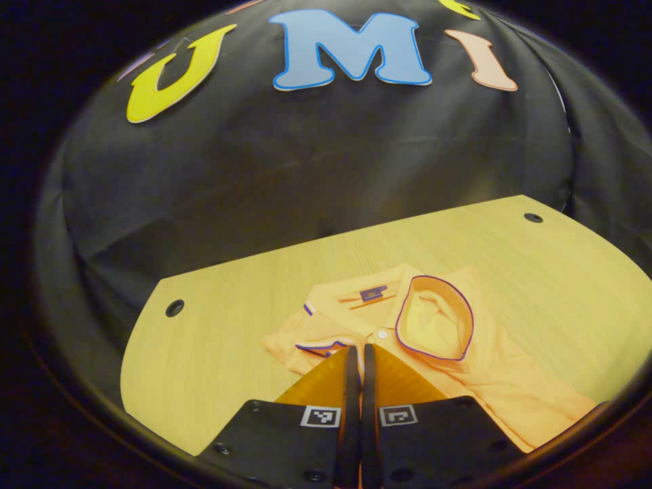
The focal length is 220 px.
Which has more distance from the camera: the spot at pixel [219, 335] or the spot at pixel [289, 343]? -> The spot at pixel [219, 335].
